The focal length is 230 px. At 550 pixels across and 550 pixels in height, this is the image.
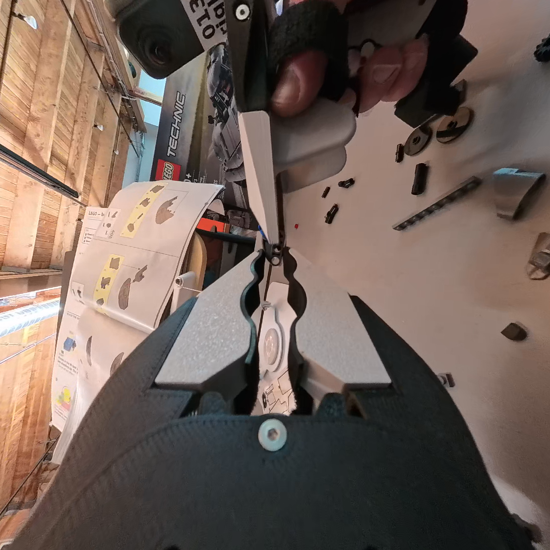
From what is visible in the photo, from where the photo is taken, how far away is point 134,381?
0.208 ft

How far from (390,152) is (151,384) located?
0.274 metres

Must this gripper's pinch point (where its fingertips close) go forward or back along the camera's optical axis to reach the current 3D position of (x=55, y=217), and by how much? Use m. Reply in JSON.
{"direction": "forward", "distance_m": 4.266}

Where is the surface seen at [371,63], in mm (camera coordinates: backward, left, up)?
(-127, -53, 117)

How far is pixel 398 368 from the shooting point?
0.067 meters

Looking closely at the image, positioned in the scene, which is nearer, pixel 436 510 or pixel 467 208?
pixel 436 510

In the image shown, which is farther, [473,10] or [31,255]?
[31,255]

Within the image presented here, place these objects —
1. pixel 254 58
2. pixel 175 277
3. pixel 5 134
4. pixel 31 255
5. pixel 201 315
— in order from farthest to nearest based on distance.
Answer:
pixel 31 255
pixel 5 134
pixel 175 277
pixel 254 58
pixel 201 315

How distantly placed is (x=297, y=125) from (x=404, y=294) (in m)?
0.153

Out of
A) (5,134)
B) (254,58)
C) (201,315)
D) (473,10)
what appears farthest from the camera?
(5,134)

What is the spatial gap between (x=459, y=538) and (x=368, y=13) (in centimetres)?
19.3

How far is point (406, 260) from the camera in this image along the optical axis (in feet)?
0.642

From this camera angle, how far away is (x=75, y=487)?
0.148ft

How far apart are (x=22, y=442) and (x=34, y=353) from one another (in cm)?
176.7

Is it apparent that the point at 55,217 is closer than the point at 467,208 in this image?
No

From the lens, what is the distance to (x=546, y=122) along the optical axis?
12.8 centimetres

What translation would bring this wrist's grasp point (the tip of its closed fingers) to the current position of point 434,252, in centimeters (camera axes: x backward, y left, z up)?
(-2.3, -12.1, 0.2)

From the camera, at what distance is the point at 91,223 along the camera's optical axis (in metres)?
0.436

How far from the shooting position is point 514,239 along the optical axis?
133 mm

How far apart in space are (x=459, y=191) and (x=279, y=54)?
0.145 metres

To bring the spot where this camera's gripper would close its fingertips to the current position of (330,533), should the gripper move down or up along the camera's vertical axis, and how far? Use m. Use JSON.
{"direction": "down", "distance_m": 0.057}

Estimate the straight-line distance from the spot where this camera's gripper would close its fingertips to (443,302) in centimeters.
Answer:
12.4

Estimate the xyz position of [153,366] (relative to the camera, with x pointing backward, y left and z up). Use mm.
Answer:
(-67, 35, -27)

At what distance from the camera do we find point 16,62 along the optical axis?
10.255ft

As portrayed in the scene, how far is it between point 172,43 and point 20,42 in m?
5.418

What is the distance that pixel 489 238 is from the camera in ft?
0.471

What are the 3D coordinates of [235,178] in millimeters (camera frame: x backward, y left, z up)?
(-480, 83, 200)
